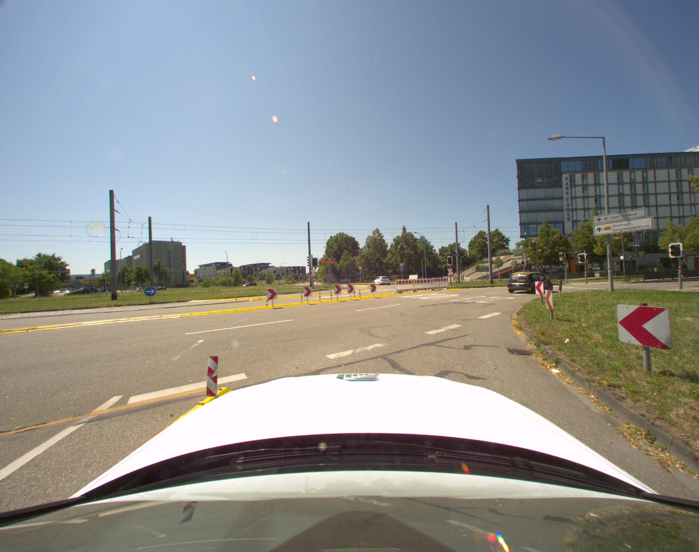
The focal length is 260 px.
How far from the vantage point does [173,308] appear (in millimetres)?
13571

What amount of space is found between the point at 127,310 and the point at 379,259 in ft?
167

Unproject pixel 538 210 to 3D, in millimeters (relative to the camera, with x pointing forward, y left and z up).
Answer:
(63657, -44823, 15324)

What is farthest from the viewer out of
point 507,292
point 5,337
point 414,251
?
point 414,251

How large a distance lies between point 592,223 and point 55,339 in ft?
90.1

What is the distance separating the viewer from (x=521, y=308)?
9.52 m

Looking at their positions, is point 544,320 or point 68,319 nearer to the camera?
point 544,320

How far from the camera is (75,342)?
6.48m

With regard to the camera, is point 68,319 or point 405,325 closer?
point 405,325

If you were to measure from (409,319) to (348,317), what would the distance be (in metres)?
2.08

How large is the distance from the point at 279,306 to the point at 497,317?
9.41 m

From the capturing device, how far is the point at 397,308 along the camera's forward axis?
11273 mm

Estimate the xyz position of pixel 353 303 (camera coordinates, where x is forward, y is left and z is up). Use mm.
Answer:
(13724, 42, -1495)

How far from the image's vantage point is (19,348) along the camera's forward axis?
6148 millimetres

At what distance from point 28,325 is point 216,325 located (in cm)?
748

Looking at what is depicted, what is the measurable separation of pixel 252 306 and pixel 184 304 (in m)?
4.93

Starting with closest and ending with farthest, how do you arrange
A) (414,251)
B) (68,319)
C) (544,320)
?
(544,320) → (68,319) → (414,251)

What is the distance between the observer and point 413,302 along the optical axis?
13538 millimetres

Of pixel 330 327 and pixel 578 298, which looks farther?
pixel 578 298

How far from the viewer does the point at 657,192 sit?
2499 inches

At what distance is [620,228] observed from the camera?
1552 centimetres

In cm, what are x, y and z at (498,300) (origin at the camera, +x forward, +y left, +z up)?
(1340, -740, -134)

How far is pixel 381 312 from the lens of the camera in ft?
33.4
